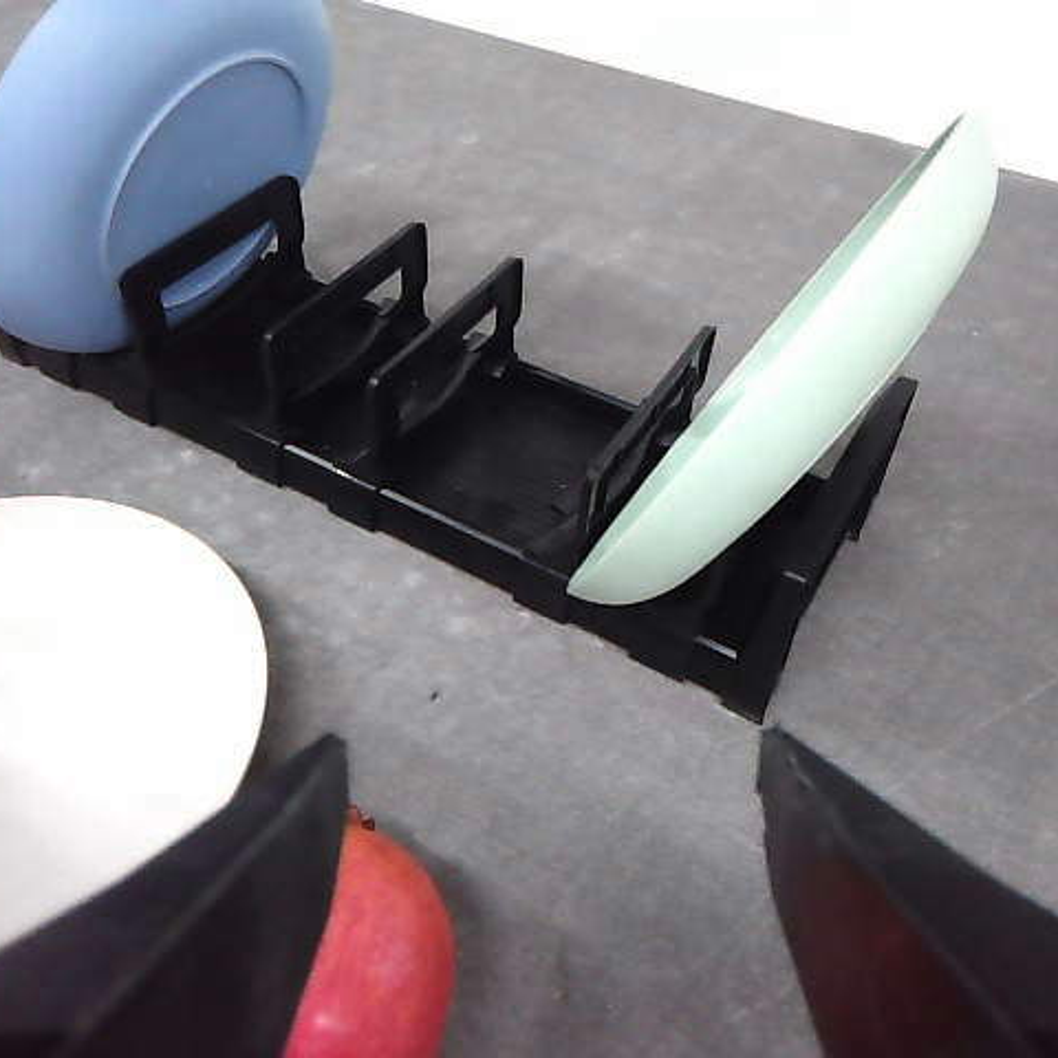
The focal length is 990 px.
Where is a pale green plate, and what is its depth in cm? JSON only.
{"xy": [849, 329], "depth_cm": 24.6}
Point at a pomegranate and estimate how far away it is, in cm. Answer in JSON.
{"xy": [380, 990], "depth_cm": 23.3}
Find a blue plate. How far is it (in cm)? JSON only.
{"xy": [139, 115], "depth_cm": 35.9}
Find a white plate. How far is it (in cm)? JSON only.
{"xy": [51, 666], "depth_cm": 36.6}
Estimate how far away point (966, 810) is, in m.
0.340
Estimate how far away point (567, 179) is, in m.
0.628
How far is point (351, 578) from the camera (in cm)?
40.1
